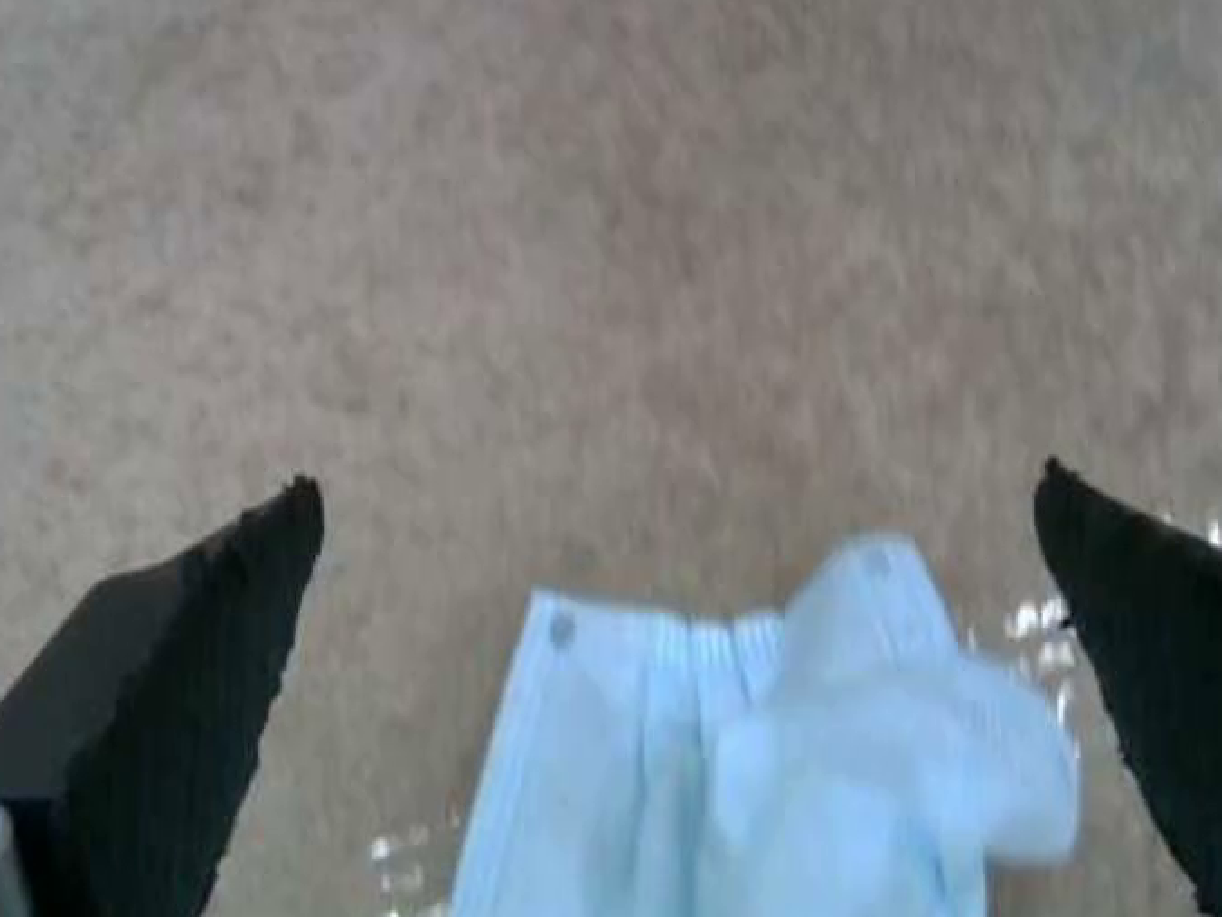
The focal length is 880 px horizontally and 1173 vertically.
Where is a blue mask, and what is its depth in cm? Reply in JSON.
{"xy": [734, 831], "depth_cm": 14.0}
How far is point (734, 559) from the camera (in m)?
0.20
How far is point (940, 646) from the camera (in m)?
0.17
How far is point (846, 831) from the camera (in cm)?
13.6
